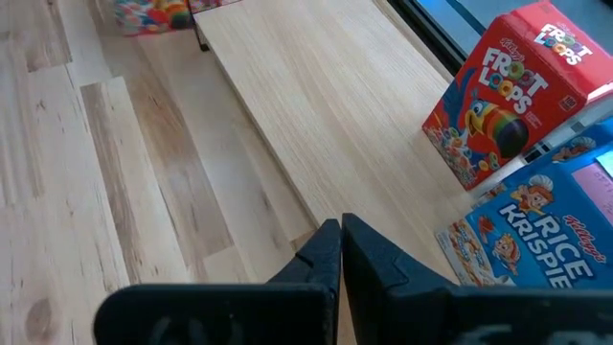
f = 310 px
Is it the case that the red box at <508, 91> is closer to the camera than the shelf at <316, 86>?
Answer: Yes.
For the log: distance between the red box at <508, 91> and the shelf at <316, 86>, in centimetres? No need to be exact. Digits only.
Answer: 17
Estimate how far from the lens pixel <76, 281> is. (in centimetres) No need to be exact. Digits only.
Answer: 25
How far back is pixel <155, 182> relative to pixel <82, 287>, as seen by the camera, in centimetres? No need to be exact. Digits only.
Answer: 5
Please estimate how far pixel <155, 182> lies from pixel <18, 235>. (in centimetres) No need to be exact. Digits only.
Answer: 11
